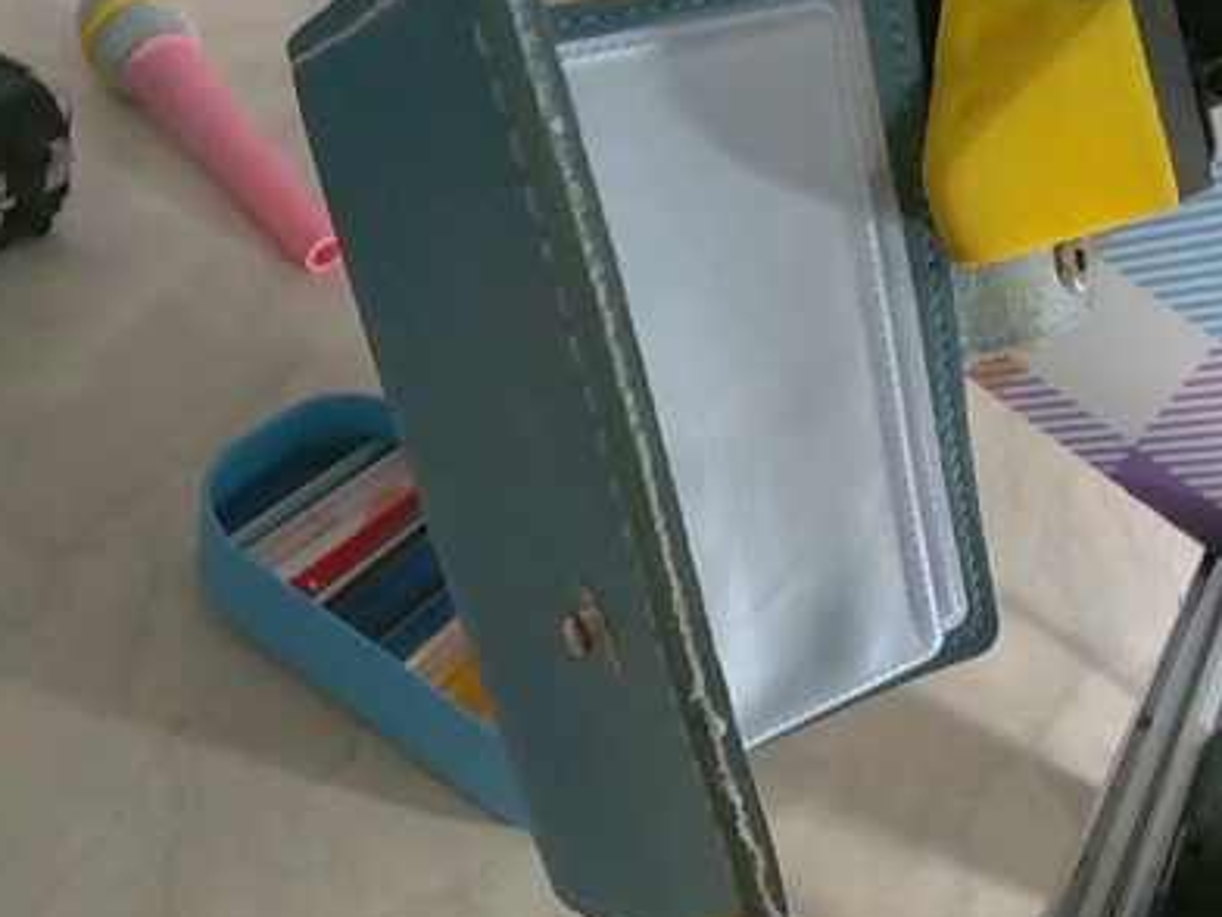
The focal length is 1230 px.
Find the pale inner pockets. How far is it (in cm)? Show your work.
Position in the image: (780, 319)
Edges: (707, 18), (879, 682)
Apparent span = sqrt((879 - 707)^2 + (682 - 18)^2) = 686 px
Real span ≈ 8.3 cm
Distance = focal length * real span / apparent span = 1230 * 8.3 / 686 = 14.9 cm
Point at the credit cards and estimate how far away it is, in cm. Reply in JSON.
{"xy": [360, 538], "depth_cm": 44.0}
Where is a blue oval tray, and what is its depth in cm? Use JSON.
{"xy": [282, 631], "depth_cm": 40.6}
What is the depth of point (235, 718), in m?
0.40
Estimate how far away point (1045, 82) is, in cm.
15.3
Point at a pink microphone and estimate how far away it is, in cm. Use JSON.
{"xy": [204, 116], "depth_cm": 56.4}
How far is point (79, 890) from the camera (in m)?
0.35
